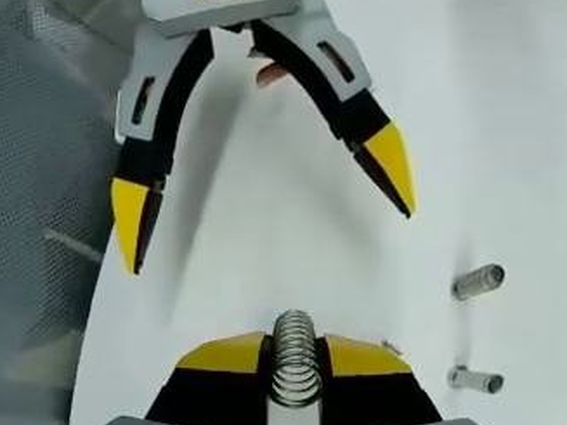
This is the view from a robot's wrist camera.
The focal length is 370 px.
Measure the point at column 368, row 7 to the spring near column 297, row 373, straight line. Tell me briefly.
I'd say 36 cm.
How much distance separates the camera from the point at column 77, row 210? Tell me briefly.
Approximately 29 cm.
What's the distance to the spring near column 297, row 373 from the camera position? Tell me briefly.
10 cm from the camera.
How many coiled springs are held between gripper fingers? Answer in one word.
One
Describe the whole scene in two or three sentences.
A gripper with black and yellow fingers holds a coiled metal spring over a plain white surface. Another open gripper with yellow-tipped fingers reaches in from the top, and small silver metal parts lie on the right. A grey, mesh-like surface is visible along the left side.
What's the distance to the point at column 4, row 207 from the camera position? Tell me briefly.
Roughly 22 cm.
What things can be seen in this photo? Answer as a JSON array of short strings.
["open gripper with yellow-tipped fingers", "gripper with black and yellow fingers", "metal spring", "silver metal cylinders", "white surface", "grey mesh-like surface"]
